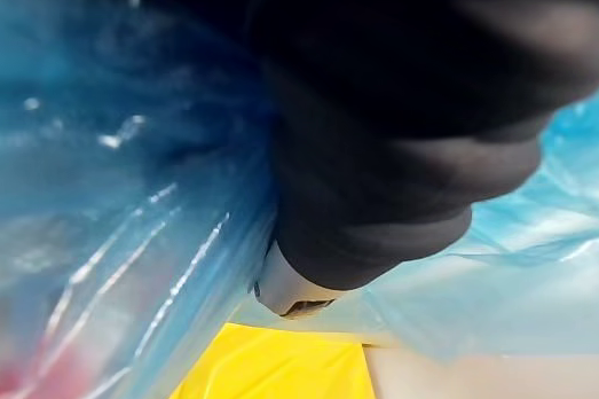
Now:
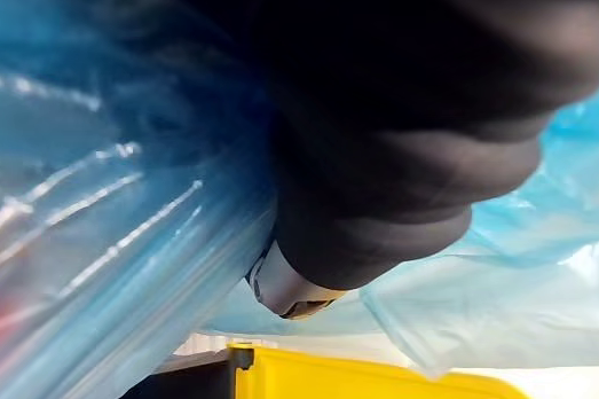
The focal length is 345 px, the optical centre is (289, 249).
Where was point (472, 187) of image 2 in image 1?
on the gripper
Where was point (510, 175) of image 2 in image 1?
on the gripper
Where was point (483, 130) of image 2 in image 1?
on the gripper
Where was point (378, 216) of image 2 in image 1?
on the gripper
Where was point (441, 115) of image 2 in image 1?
on the gripper
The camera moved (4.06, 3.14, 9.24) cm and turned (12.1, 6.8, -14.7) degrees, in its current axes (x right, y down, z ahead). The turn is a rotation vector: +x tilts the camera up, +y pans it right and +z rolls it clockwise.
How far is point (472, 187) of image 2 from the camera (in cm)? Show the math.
Same point in image 1: it moves with the camera, so can't triangulate
Estimated depth: about 6.9 cm
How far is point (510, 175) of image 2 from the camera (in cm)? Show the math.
Same point in image 1: it moves with the camera, so can't triangulate
Estimated depth: about 6.9 cm
